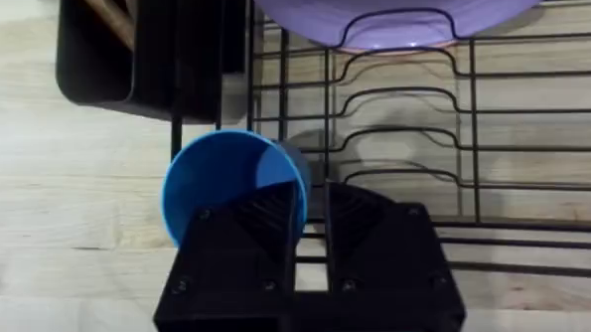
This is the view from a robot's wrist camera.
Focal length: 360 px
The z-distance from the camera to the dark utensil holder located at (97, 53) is nine inches.
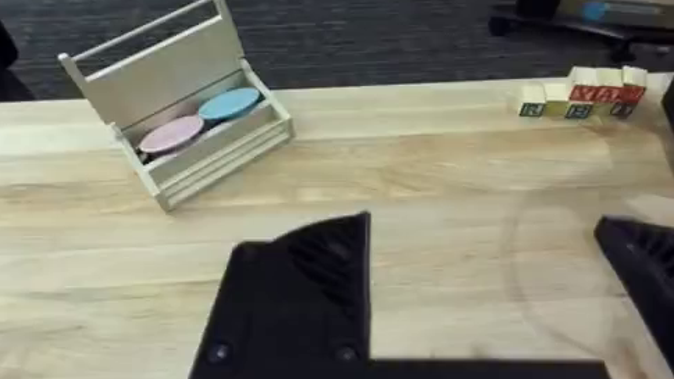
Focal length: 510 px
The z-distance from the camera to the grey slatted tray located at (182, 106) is twenty-six inches.
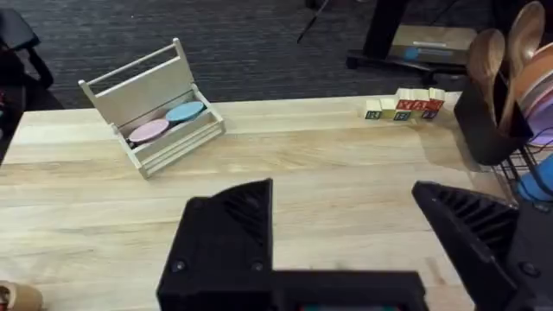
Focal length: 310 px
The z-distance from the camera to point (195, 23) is ninety inches.
